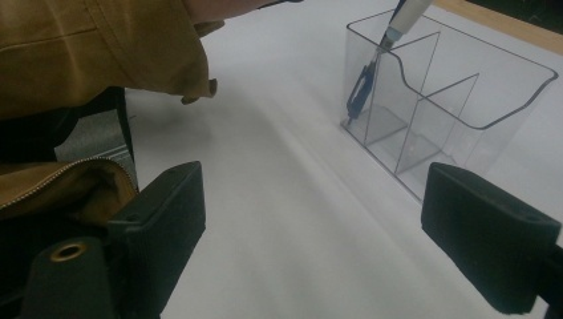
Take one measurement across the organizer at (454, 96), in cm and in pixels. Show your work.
Real size ≈ 13.7 cm
Edge pixels: (347, 32), (503, 147)
Size in the image = sqrt((503 - 347)^2 + (147 - 32)^2) = 194 px
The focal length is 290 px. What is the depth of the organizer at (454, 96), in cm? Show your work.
Depth = focal length * real size / size in the image = 290 * 13.7 / 194 = 20.5 cm
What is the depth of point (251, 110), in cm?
32.8
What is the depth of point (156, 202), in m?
0.068
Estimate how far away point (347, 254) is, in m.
0.207
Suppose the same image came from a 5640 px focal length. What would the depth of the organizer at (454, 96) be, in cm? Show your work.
Depth = focal length * real size / size in the image = 5640 * 13.7 / 194 = 398.3 cm
